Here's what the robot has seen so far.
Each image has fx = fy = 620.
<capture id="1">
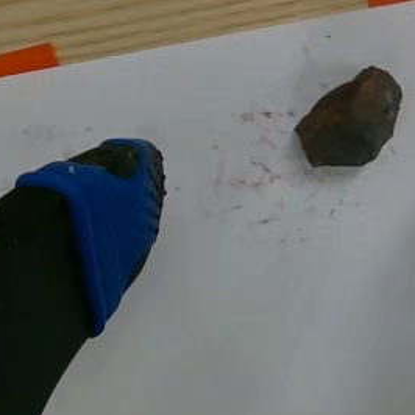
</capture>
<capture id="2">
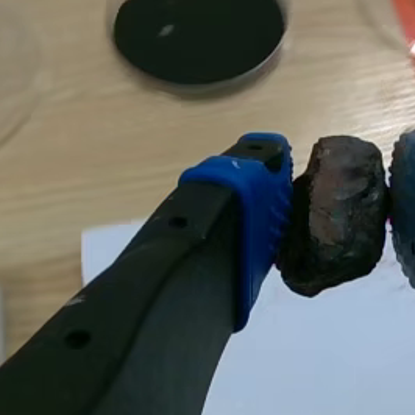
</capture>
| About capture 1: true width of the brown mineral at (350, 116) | 20 millimeters |
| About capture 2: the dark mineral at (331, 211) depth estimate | 135 millimeters |
